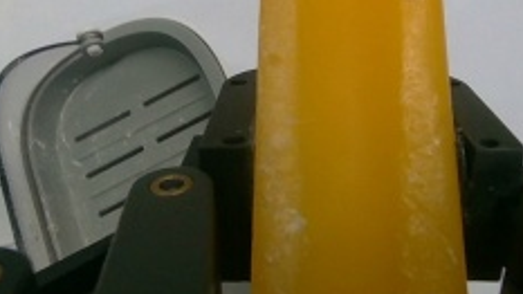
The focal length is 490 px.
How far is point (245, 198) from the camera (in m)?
0.08
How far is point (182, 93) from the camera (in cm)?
19.2
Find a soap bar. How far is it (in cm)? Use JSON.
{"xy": [358, 263], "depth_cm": 7.2}
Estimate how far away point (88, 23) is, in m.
0.24
